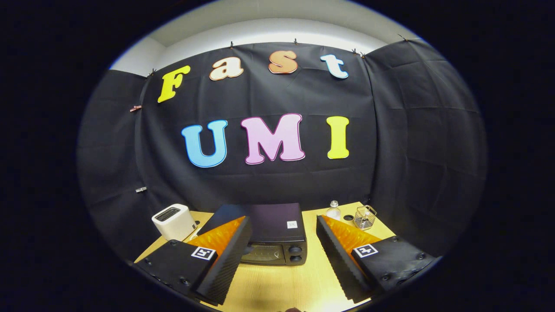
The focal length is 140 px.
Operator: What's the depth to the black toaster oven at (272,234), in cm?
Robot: 36.5cm
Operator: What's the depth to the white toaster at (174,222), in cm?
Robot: 45.5cm
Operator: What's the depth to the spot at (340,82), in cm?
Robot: 86.5cm
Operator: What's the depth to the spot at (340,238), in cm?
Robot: 9.1cm
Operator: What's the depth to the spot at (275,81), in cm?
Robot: 80.8cm
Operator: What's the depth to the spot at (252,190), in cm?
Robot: 90.2cm
